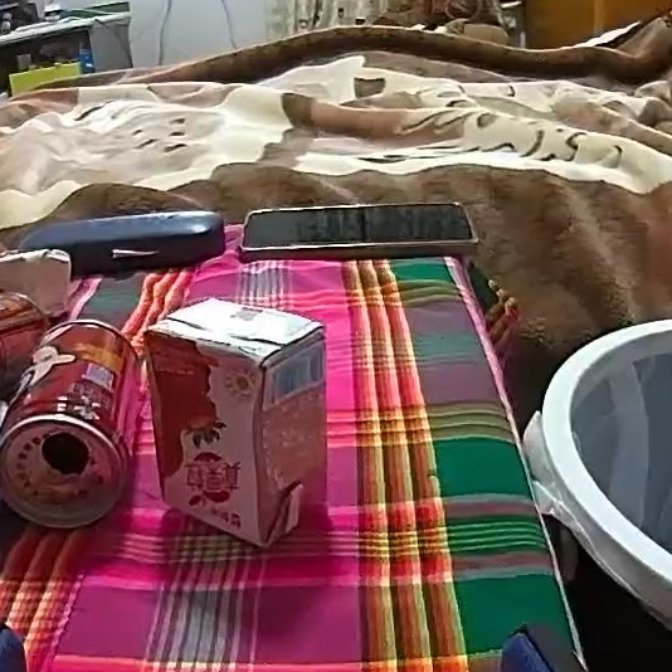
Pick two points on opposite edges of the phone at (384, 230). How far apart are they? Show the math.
True size ≈ 15.7 cm
Edges: (242, 235), (473, 228)
Apparent size = √((473 − 242)² + (235 − 228)²) = 231 px
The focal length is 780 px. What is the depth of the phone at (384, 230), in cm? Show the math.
Depth = focal length × true size ÷ apparent size = 780 × 15.7 ÷ 231 = 53.0 cm
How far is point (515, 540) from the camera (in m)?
0.254
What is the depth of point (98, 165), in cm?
103.3
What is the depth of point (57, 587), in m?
0.256
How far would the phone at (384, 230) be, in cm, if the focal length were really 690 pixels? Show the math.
Depth = focal length × true size ÷ apparent size = 690 × 15.7 ÷ 231 = 46.9 cm
